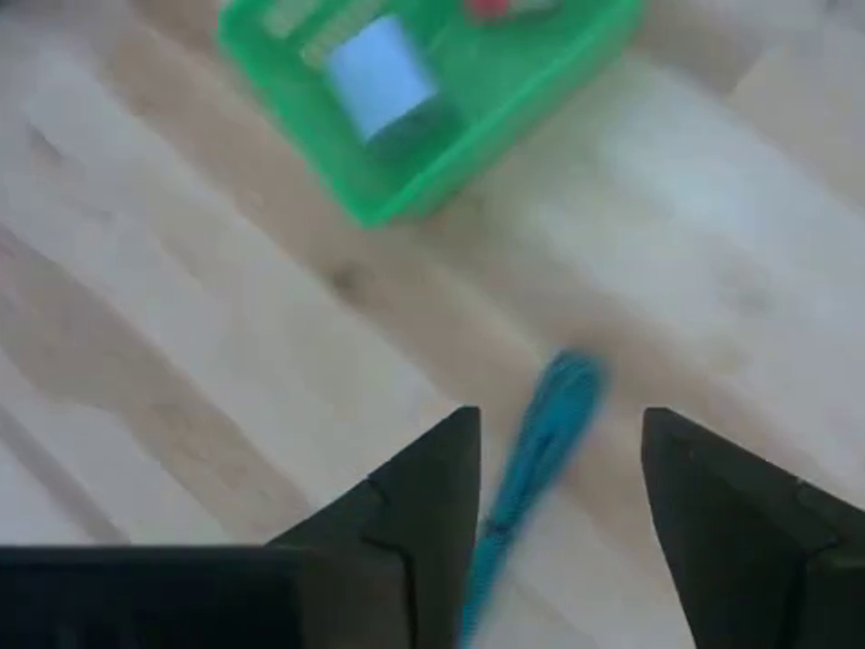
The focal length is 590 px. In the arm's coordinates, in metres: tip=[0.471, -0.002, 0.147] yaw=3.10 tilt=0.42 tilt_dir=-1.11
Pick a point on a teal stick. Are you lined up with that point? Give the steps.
Teal stick: pixel (525, 464)
Going straight down, the gripper lands at: (605, 373)
Offset right in the picture ≈ -0.034 m
Offset up in the picture ≈ -0.040 m
Picture right, in the arm's axes = (cos(yaw), sin(yaw)) = (cos(3.10), sin(3.10)) = (-0.999, 0.042)
Picture up, in the arm's axes = (-sin(yaw), cos(yaw)) = (-0.042, -0.999)
Move = offset right × picture right + offset up × picture up = -0.034 × (-0.999, 0.042) + (-0.040) × (-0.042, -0.999) = (0.036, 0.039) m
Target = tip + move = (0.471, -0.002) + (0.036, 0.039) = (0.507, 0.037) m
Length of the move = √(0.036² + 0.039²) = 0.053 m
Lined up (within 0.02 m)? 0.053 ≥ 0.02, so no
